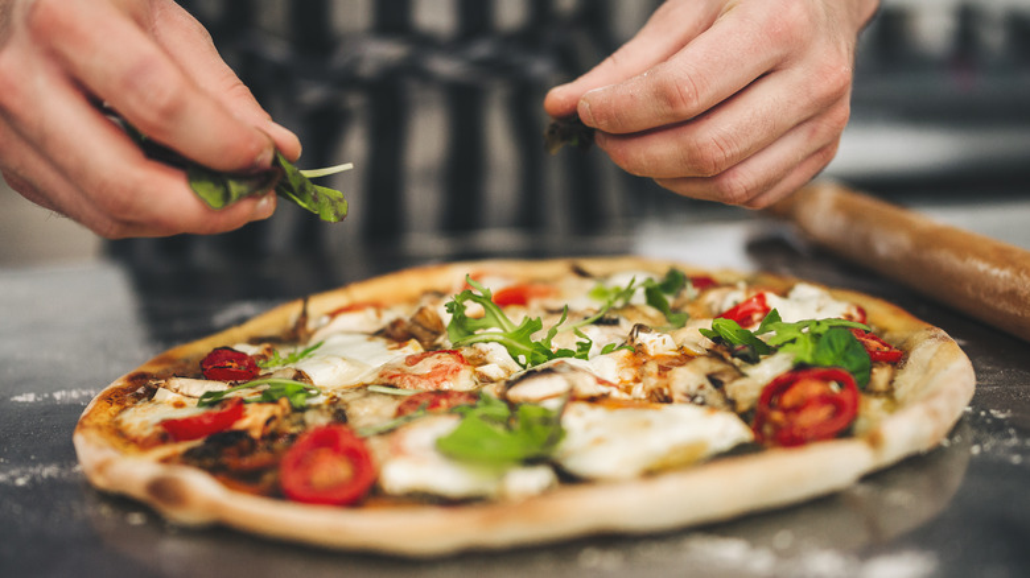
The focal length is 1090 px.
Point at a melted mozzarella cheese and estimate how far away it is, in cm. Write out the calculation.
Position in the image: (642, 437)
Endpoints: (557, 448), (750, 429)
Apparent size = √((750 - 557)² + (448 - 429)²) = 194 px
Actual size ≈ 6.2 cm
Distance = focal length × actual size / apparent size = 1090 × 6.2 / 194 = 34.8 cm
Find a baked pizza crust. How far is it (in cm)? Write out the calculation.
Position in the image: (556, 508)
Endpoints: (87, 469), (959, 416)
Apparent size = √((959 - 87)² + (469 - 416)²) = 874 px
Actual size ≈ 26.1 cm
Distance = focal length × actual size / apparent size = 1090 × 26.1 / 874 = 32.6 cm
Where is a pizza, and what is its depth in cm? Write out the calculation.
Position in the image: (523, 403)
Endpoints: (74, 436), (972, 370)
Apparent size = √((972 - 74)² + (436 - 370)²) = 900 px
Actual size ≈ 31.6 cm
Distance = focal length × actual size / apparent size = 1090 × 31.6 / 900 = 38.3 cm
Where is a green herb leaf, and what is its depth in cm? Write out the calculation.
Position in the image: (251, 184)
Endpoints: (106, 110), (346, 205)
Apparent size = √((346 - 106)² + (205 - 110)²) = 258 px
Actual size ≈ 9.0 cm
Distance = focal length × actual size / apparent size = 1090 × 9.0 / 258 = 38.0 cm
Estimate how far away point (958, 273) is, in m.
0.496
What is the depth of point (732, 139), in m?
0.429
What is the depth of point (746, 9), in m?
0.423
